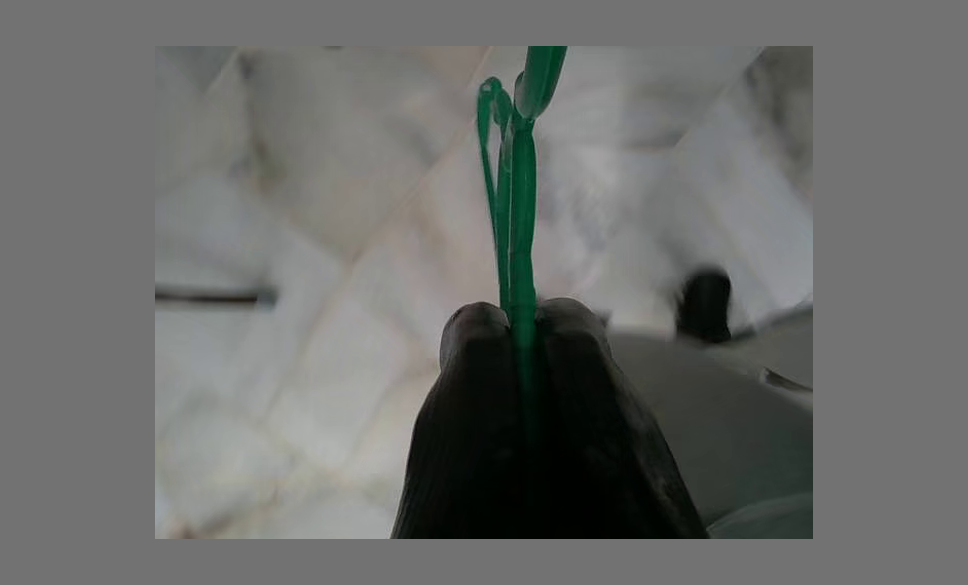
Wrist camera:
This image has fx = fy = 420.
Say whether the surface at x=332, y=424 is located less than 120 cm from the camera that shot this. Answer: yes
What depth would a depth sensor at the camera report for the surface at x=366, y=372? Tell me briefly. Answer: That's 63.5 cm.
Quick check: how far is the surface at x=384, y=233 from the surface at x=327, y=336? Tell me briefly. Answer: roughly 18.0 cm
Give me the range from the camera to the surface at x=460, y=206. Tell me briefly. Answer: About 60.6 cm from the camera.
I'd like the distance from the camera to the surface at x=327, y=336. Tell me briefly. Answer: Close to 63.0 cm.
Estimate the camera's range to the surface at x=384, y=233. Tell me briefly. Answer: 61.1 cm, roughly.
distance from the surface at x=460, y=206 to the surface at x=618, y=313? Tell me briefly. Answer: roughly 28.1 cm
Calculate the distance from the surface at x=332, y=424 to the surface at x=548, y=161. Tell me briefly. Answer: That's roughly 51.6 cm.
